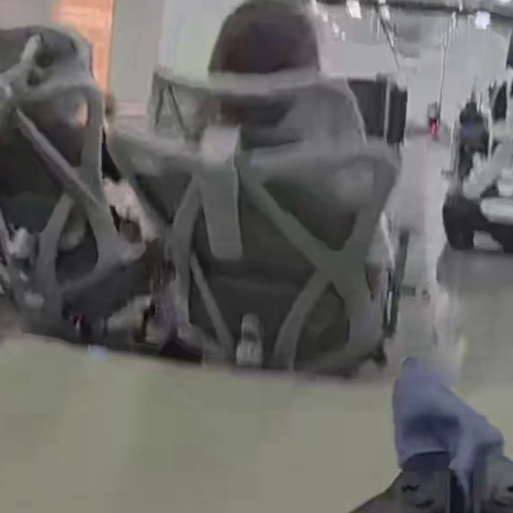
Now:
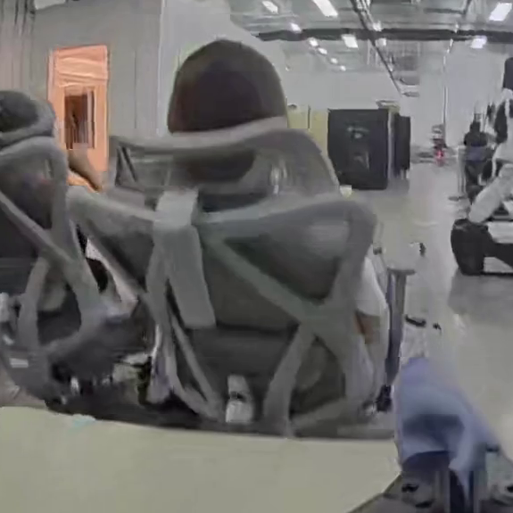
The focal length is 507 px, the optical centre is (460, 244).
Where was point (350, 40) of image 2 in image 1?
[353, 8]
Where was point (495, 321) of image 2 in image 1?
[481, 297]
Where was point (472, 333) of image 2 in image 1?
[458, 306]
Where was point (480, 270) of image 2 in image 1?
[469, 245]
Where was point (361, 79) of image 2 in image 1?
[361, 49]
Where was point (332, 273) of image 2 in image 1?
[351, 222]
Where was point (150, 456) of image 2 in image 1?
[164, 386]
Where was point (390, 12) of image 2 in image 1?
out of view
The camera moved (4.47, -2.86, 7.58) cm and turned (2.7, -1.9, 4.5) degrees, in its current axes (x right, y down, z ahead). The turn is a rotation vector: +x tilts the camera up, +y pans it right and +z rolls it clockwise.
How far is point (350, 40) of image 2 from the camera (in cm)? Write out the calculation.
In image 1: (353, 8)
Lens distortion: too large to triangulate
Estimated depth ≈ 688.2 cm
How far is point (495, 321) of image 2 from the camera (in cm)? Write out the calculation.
In image 1: (481, 297)
Lens distortion: small
Without the rotation = (481, 297) rotated by (-2.7, 1.9, -4.5) degrees = (503, 319)
Disparity in x = 503 - 495 = 8 px, too small to triangulate
Estimated depth ≈ 264.1 cm
